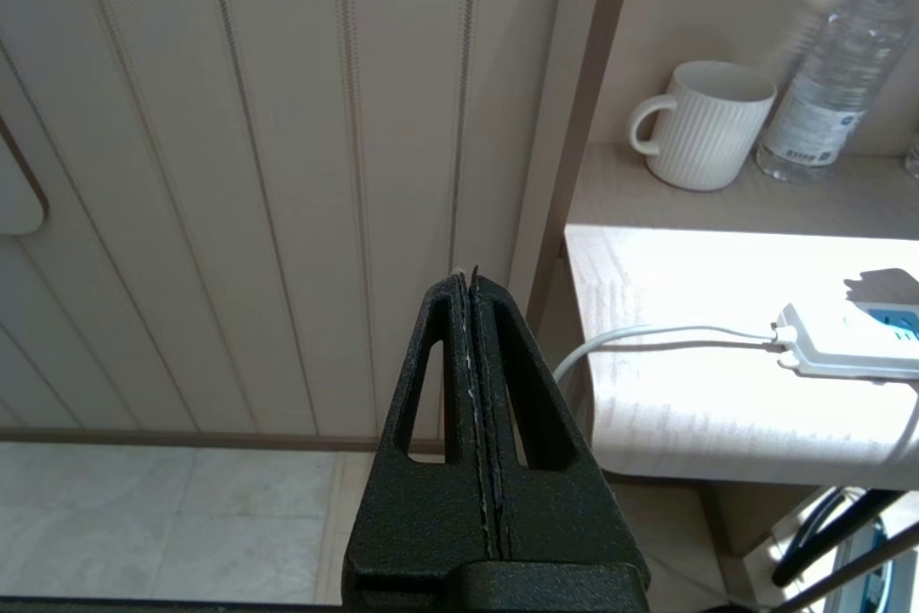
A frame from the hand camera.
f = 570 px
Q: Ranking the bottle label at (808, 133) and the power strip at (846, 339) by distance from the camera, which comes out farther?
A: My answer is the bottle label.
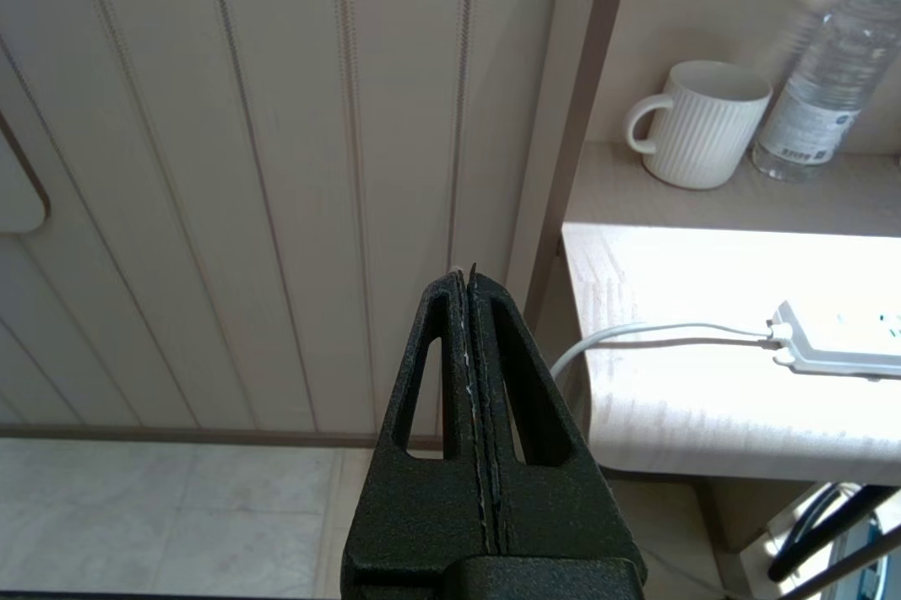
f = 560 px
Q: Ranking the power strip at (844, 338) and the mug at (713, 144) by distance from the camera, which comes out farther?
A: My answer is the mug.
